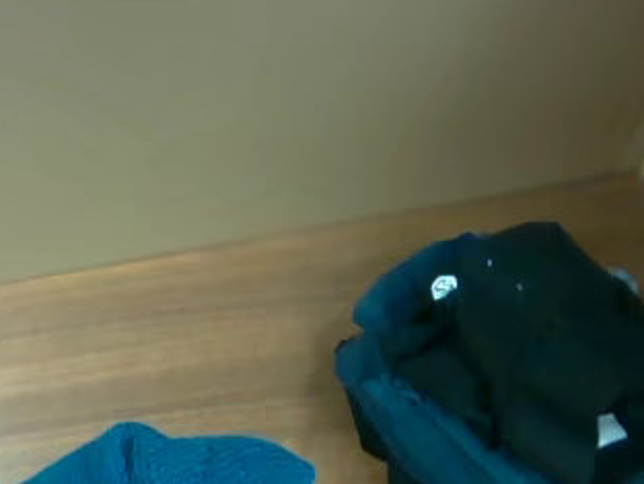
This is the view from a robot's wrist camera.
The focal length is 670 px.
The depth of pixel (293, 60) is 27.1 in.
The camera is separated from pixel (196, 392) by 27.5 in.
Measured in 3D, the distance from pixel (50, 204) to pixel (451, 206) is 19.6 in.
